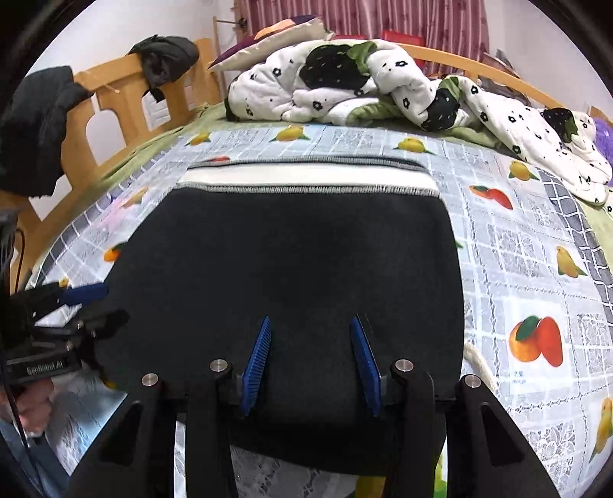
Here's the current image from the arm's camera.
Q1. Which is the closer of the two, the spot at pixel (227,218) or the spot at pixel (397,115)?
A1. spot at pixel (227,218)

Q2. Which is the closer of the two, the spot at pixel (138,356) or the spot at pixel (115,303)?
A2. spot at pixel (138,356)

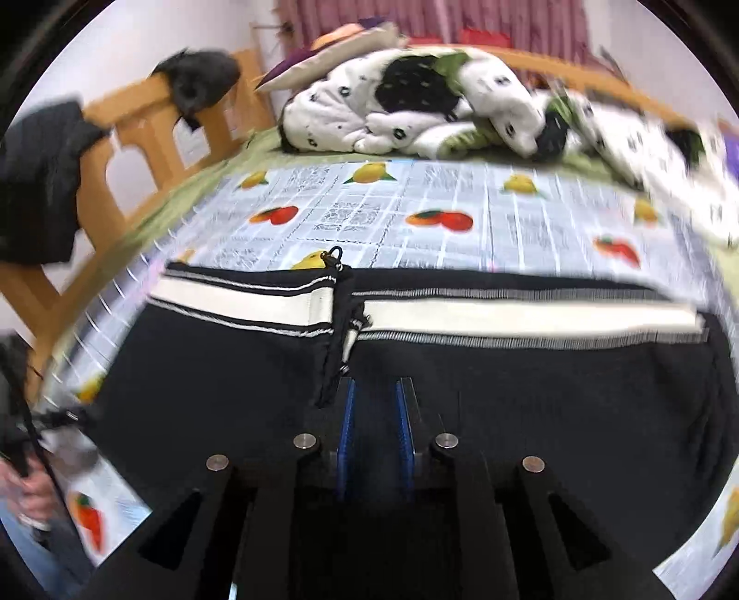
Q3. Which is the closer of the two, the spot at pixel (159,294) or the spot at pixel (501,107)?
A3. spot at pixel (159,294)

Q4. Which is the closer of the two, the spot at pixel (147,329) or the spot at pixel (327,335)?
A4. spot at pixel (327,335)

